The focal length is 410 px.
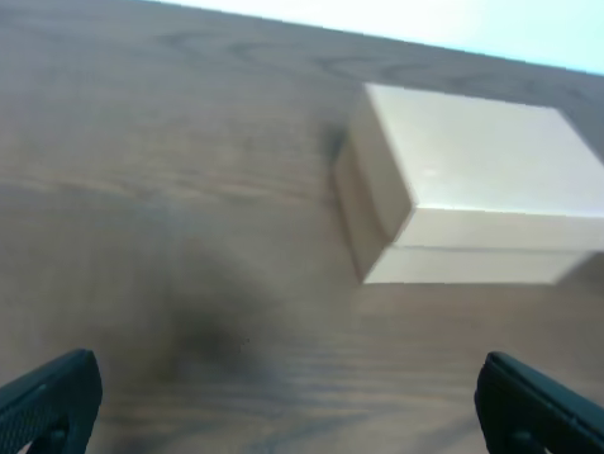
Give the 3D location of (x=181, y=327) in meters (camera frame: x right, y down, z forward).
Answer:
(-0.082, 0.069, 0.277)

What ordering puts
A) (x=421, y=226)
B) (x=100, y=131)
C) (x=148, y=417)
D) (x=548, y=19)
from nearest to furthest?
(x=148, y=417)
(x=421, y=226)
(x=100, y=131)
(x=548, y=19)

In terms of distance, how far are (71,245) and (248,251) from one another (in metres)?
0.131

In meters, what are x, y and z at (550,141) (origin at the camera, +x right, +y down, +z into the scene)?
(0.203, -0.070, 0.343)

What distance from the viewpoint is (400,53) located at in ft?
1.979

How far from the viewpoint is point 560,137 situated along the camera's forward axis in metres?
0.350

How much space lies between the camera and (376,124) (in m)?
0.310

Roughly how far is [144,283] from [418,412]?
0.211 m

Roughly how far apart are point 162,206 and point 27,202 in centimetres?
10.0

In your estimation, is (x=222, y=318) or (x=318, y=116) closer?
(x=222, y=318)

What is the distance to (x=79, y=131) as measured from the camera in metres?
0.360

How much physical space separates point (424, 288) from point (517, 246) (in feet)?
0.255

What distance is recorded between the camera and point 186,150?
379 mm

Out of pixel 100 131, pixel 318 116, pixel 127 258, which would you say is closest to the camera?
pixel 127 258

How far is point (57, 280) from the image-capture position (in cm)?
27.4

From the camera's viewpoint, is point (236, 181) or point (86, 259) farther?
point (236, 181)

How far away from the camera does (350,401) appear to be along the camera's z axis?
0.277 metres

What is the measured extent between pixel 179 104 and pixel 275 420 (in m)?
0.313

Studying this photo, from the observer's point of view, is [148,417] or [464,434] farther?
[464,434]

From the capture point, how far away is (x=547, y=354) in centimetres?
34.0

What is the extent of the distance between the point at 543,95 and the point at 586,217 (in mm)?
421

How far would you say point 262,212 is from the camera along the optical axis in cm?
35.7

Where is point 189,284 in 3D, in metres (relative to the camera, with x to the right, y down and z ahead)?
(-0.083, 0.042, 0.298)
